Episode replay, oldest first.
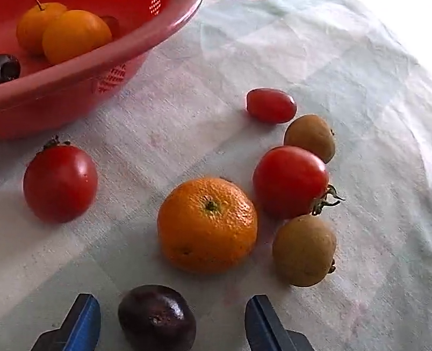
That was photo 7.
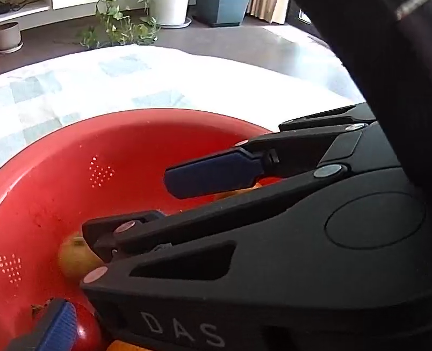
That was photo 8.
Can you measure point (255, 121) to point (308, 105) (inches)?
~3.4 inches
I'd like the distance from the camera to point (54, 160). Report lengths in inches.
6.4 inches, roughly.
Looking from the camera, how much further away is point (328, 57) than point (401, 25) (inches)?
It's 77.3 inches farther away.
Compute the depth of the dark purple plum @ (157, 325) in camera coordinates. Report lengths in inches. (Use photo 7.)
It's roughly 3.7 inches from the lens.
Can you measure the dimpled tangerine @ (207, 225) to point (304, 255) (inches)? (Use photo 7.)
1.6 inches
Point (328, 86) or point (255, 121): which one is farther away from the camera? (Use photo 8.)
It would be point (328, 86).
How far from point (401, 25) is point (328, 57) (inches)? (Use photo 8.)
I get 87.7 inches.
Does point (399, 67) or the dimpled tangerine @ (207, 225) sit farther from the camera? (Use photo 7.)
Point (399, 67) is farther.
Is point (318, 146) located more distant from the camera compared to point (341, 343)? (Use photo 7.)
yes
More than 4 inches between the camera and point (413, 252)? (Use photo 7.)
yes
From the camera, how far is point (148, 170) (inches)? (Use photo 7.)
The camera is 6.0 inches from point (148, 170).
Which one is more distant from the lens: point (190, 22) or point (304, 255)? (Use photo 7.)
That would be point (190, 22).
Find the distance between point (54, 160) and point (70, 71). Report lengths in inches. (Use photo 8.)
Somewhere around 9.1 inches.
